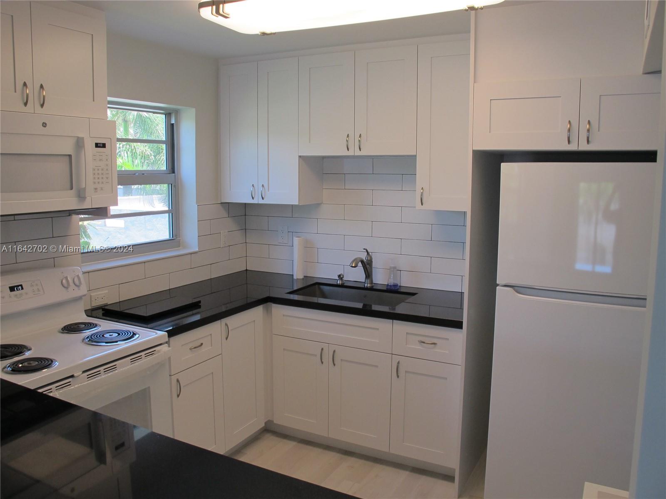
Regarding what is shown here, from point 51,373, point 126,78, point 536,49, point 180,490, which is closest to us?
point 180,490

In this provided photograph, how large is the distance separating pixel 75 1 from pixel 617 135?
2364mm

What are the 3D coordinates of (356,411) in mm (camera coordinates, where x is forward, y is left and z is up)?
(3113, -135, -912)

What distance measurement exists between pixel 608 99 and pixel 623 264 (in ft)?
2.22

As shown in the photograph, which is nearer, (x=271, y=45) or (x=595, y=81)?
(x=595, y=81)

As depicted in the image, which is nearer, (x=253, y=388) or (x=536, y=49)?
(x=536, y=49)

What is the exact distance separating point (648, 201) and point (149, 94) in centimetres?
259

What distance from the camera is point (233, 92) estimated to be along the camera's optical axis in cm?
358

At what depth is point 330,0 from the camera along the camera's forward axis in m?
1.63

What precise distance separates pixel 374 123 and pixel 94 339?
1850 mm

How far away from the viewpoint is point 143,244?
131 inches

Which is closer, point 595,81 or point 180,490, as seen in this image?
point 180,490

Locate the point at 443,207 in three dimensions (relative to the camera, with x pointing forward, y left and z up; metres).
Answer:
(2.98, -0.59, 0.23)

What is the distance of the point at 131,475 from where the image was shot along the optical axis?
44.3 inches

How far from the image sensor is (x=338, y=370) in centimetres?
313

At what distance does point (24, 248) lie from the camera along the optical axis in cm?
251

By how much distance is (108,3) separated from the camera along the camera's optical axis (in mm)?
2414

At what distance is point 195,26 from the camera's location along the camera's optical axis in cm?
277

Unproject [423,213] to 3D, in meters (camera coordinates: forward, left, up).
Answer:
(3.36, -0.55, 0.22)

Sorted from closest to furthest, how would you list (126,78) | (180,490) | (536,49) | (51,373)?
(180,490), (51,373), (536,49), (126,78)

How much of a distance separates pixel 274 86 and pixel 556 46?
5.62ft

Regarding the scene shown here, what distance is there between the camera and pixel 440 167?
9.76 feet

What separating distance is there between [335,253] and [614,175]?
1.87 m
